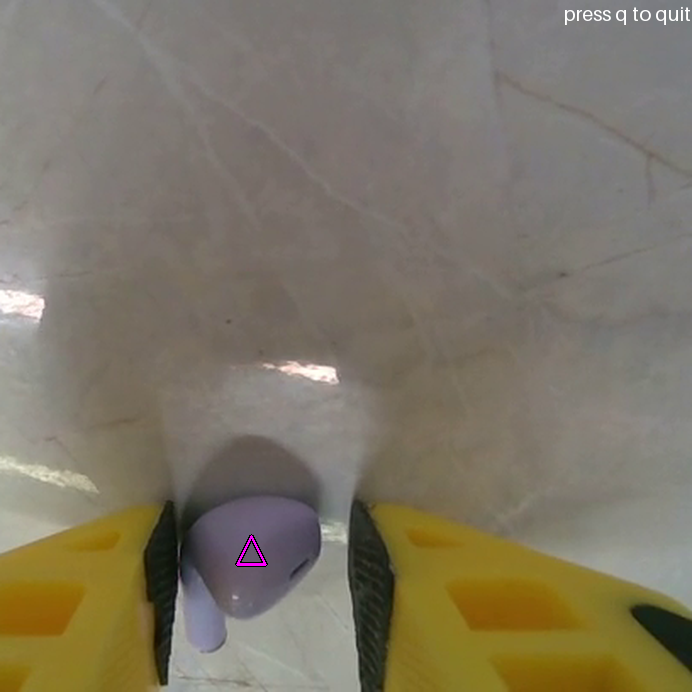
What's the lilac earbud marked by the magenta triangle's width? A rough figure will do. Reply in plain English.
A gripper closing on the lilac earbud marked by the magenta triangle needs an opening of about 14 mm.

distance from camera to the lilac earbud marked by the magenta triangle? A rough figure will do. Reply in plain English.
The camera sees the lilac earbud marked by the magenta triangle at a depth of 85 mm.

